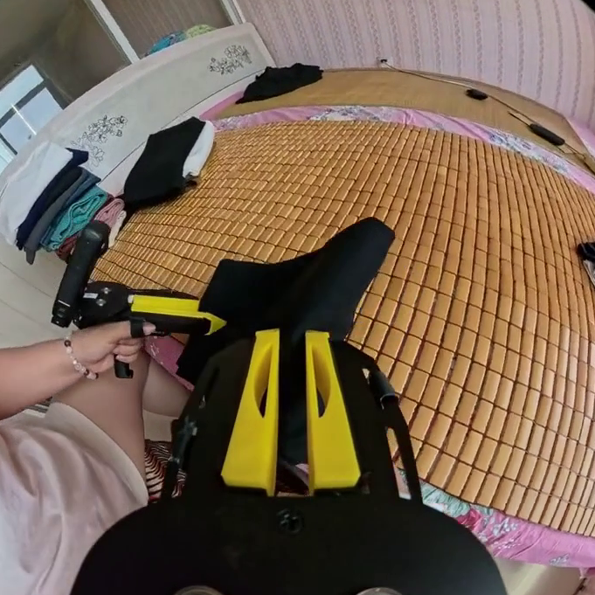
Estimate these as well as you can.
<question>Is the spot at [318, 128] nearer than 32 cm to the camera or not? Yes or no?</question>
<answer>no</answer>
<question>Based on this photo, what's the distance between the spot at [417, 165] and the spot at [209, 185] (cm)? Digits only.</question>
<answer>53.1</answer>
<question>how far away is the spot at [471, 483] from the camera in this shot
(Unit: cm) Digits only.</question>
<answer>18.1</answer>
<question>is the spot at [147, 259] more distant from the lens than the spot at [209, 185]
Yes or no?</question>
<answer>no</answer>
